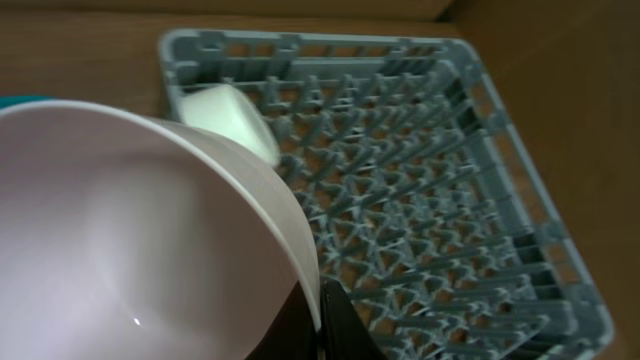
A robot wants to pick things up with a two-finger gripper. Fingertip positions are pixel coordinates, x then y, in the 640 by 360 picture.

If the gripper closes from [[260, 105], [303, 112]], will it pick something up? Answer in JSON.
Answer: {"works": false, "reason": "slips"}

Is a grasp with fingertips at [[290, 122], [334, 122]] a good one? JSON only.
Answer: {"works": true}

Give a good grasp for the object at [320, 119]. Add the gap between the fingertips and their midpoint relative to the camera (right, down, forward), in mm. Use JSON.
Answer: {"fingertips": [[302, 130], [332, 117]], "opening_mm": 55, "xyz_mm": [1, -79, 467]}

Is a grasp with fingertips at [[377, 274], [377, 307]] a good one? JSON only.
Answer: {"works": true}

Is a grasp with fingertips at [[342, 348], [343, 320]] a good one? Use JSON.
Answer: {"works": false, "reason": "misses"}

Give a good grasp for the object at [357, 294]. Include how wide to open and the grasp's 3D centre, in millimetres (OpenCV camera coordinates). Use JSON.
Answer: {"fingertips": [[339, 294], [398, 287]], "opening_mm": 85, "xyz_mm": [67, 142, 410]}

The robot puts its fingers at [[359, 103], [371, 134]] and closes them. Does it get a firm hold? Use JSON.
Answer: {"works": false, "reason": "slips"}

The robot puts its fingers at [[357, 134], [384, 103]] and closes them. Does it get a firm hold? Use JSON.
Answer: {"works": false, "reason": "slips"}

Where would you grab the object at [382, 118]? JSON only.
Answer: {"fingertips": [[366, 137], [391, 105]]}

